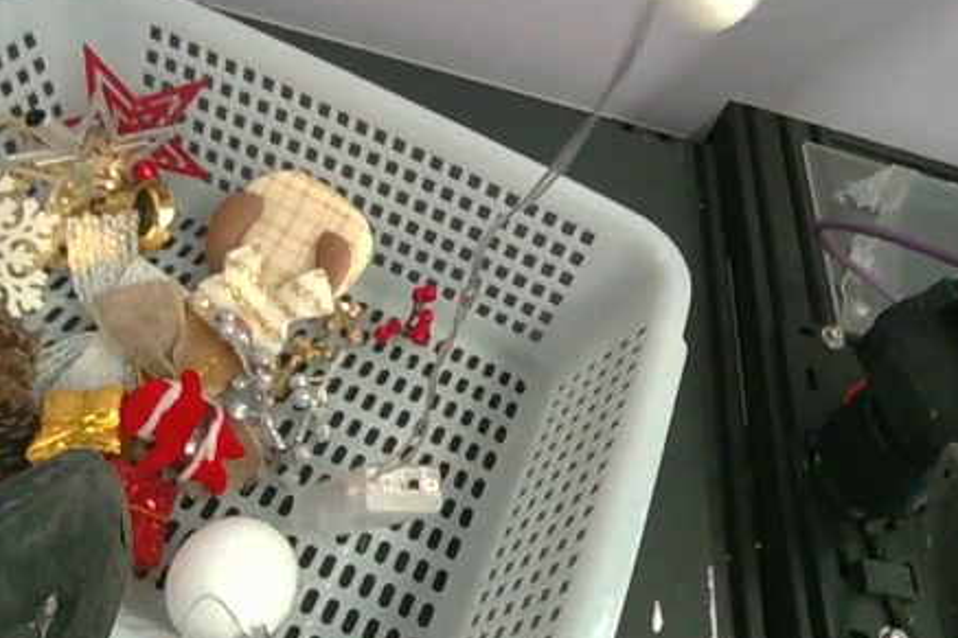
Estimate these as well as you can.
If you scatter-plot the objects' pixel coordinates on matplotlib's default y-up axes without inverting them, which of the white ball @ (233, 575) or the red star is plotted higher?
the white ball

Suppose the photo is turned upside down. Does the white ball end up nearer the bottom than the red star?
no

